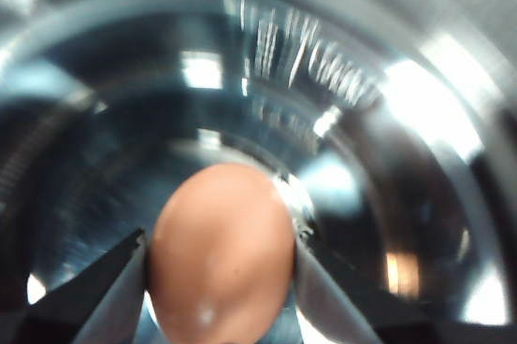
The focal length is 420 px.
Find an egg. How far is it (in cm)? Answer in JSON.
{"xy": [221, 261], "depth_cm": 10.4}
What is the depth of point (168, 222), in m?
0.115
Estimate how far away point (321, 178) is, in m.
0.188
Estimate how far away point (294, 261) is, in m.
0.119
